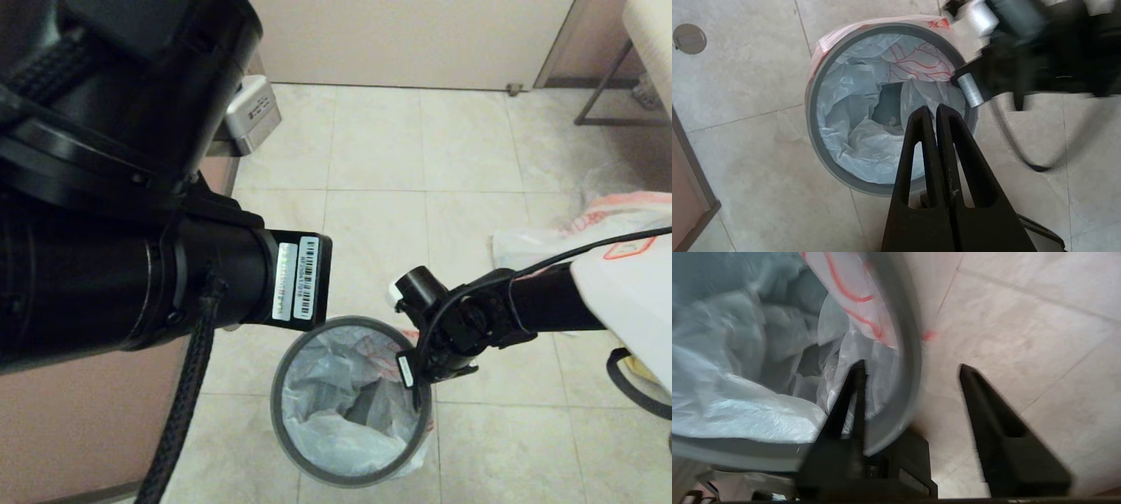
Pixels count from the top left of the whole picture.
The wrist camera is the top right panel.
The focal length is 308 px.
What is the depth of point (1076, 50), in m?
0.23
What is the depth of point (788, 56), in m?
0.67
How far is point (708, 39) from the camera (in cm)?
62.9
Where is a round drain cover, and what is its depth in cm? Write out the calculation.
Position in the image: (689, 38)
Opposite edges: (689, 23), (689, 54)
Span in pixels = 54 - 23 = 31 px
Real span ≈ 6.1 cm
Distance from the camera = focal length · real span / span in pixels = 308 · 6.1 / 31 = 60.6 cm
